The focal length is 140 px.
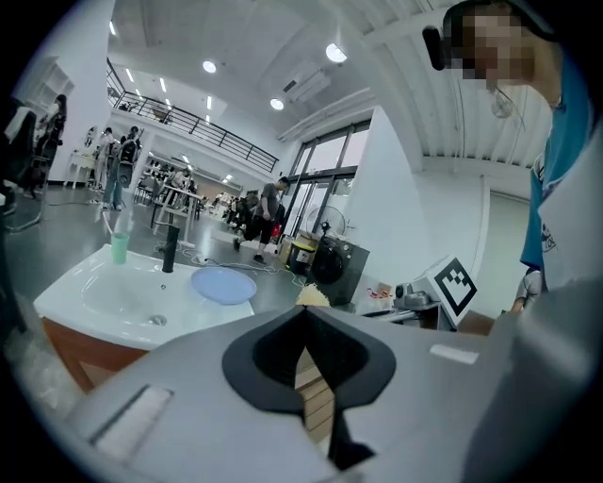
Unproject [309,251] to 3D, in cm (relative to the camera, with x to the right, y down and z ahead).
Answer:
(10.4, 22.4, 261.5)

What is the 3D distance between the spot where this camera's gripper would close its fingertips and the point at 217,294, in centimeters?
47.6

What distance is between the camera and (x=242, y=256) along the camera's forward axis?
7.792ft

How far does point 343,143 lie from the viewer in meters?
3.595

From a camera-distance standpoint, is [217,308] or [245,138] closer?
[217,308]

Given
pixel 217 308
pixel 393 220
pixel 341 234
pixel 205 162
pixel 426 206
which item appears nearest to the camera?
pixel 217 308

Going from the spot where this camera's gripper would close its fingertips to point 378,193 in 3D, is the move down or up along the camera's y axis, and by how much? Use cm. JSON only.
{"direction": "up", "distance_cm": 85.1}

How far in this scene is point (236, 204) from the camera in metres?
4.182

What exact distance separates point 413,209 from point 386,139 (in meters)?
1.642

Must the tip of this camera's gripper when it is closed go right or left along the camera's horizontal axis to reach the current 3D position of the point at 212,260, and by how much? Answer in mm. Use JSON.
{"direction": "left", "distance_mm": 1221}

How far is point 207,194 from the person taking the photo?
15.020 ft

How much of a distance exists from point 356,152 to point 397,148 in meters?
1.302

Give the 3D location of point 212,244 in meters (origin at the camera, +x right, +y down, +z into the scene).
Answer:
(-1.605, 0.097, 2.255)

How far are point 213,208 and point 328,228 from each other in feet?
13.993

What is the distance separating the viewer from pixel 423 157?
1.716 metres

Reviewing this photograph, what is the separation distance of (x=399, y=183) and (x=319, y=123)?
3777 mm

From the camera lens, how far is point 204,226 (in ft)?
10.234

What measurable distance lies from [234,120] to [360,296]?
6744mm

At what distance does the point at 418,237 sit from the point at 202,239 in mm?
3509

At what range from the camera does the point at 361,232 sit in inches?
94.26

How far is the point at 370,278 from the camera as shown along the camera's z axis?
2057 mm

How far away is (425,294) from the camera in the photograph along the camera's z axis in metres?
0.129

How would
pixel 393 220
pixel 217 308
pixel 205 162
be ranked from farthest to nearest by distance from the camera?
pixel 205 162
pixel 393 220
pixel 217 308

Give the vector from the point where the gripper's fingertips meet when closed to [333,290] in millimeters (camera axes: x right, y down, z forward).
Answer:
(372, 609, 1669)

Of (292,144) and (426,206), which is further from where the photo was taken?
(292,144)

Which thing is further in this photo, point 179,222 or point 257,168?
point 257,168

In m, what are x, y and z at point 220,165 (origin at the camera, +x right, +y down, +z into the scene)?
(-3.068, -2.733, 4.504)
